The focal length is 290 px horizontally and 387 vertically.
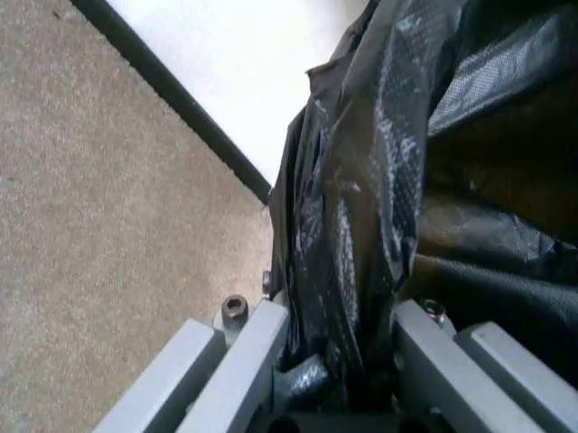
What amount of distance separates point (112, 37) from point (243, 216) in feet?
1.20

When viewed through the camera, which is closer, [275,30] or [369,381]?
[369,381]

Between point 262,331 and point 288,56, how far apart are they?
0.42 meters

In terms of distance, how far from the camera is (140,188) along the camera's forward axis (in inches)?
19.98

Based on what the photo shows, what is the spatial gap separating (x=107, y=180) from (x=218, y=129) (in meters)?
0.22

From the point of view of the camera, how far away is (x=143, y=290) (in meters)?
0.49

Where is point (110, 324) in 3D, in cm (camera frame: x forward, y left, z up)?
(44.6, 27.3, -12.0)

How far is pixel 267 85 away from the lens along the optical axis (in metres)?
0.50

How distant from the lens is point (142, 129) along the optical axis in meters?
0.52

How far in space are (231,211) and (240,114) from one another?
0.18m

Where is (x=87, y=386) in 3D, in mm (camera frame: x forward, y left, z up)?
(412, 286, -178)

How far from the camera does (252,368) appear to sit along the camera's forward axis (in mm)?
71

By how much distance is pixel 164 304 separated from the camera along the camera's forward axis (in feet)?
1.71

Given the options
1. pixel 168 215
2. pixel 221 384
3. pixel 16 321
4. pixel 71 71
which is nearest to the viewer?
pixel 221 384

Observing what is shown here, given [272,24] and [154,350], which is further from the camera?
[154,350]

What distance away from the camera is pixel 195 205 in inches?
23.46

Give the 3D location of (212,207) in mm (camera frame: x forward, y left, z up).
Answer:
(632, 163, 20)

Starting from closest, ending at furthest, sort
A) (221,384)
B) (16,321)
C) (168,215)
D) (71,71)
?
(221,384) → (16,321) → (71,71) → (168,215)

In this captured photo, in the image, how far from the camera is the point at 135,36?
478mm

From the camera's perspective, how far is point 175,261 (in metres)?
0.55

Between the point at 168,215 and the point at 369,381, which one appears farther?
the point at 168,215

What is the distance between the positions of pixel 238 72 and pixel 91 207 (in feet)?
0.92

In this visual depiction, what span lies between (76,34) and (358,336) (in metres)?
0.56
